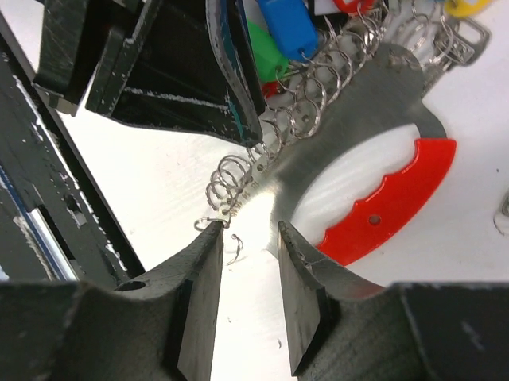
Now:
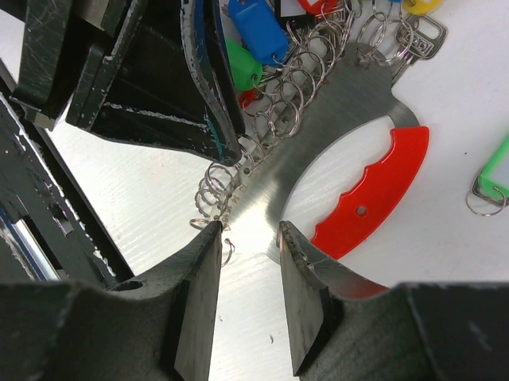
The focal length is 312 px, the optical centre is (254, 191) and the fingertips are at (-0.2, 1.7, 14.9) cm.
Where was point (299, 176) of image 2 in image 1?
[314, 178]
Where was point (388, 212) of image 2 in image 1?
[403, 223]
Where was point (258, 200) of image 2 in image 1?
[269, 198]
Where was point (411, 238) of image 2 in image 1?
[427, 252]
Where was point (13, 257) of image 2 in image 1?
[28, 245]
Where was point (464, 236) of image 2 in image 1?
[487, 256]
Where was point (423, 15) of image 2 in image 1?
[465, 18]
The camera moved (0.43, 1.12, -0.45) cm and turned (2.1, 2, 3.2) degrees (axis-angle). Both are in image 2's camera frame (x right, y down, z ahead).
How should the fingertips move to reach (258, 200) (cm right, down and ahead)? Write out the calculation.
Match in image 1: (269, 198)
Lens distortion: small
With the camera's turn undone = (269, 198) rotated by (-2.1, -2, -3.2) degrees = (259, 209)
Parallax in y = 209 − 200 = 9 px, too small to triangulate
Depth by eye ≈ 20.3 cm
Right of the camera = (x − centre x) × depth ÷ focal length = (258 − 254) × 20.3 ÷ 312 = 0.3 cm
Down from the camera = (y − centre y) × depth ÷ focal length = (200 − 191) × 20.3 ÷ 312 = 0.6 cm
Offset = (right, down, depth) − fingertips = (0.3, 0.6, 20.3) − (-0.2, 1.7, 14.9) = (0.5, -1.1, 5.4) cm
Would closing now pinch that exact spot? no
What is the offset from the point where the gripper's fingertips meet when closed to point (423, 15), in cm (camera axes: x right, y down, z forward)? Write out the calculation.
Match in image 1: (465, 18)
Lens distortion: small
With the camera's turn undone = (465, 18) rotated by (-2.1, -2, -3.2) degrees = (436, 26)
Parallax in x = 436 − 423 = 13 px
Pixels from centre = 436 − 254 = 182 px
Depth = (focal length × move right − pixels from centre × move ahead) ÷ parallax = (312 × 0.43 − 182 × (-0.45)) ÷ 13 = (134.16 − (-81.9)) ÷ 13 = 216.06 ÷ 13 = 16.6 cm
Right of the camera ≈ 9.1 cm
Down from the camera ≈ -9.5 cm
Offset = (right, down, depth) − fingertips = (9.1, -9.5, 16.6) − (-0.2, 1.7, 14.9) = (9.3, -11.2, 1.7) cm
Would closing now pinch that exact spot? no
